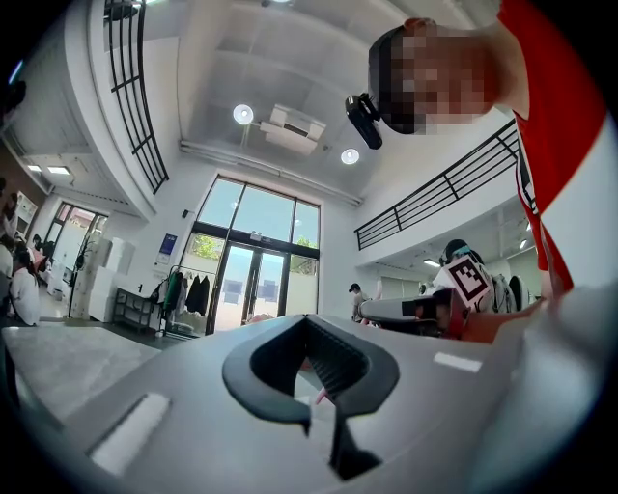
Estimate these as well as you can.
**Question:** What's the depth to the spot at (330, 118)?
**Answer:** around 3.23 m

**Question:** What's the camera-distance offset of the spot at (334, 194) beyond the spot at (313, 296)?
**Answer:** around 0.96 m

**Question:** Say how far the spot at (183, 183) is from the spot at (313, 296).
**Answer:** around 4.50 m

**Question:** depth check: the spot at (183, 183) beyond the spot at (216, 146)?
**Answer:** nope

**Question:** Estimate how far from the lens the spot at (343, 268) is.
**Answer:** around 4.19 m

